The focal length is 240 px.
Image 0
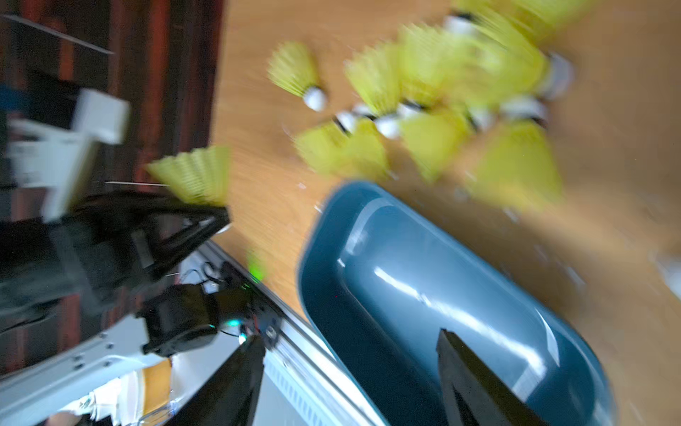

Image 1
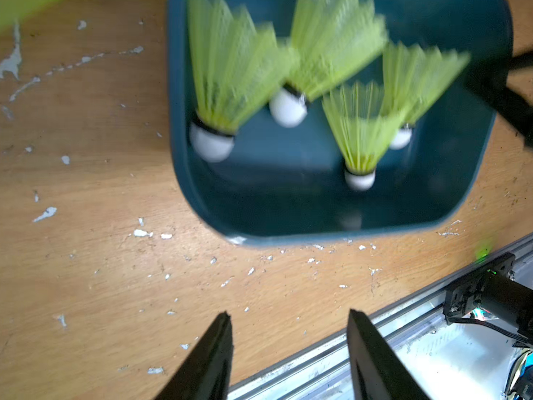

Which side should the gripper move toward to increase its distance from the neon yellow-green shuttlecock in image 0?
left
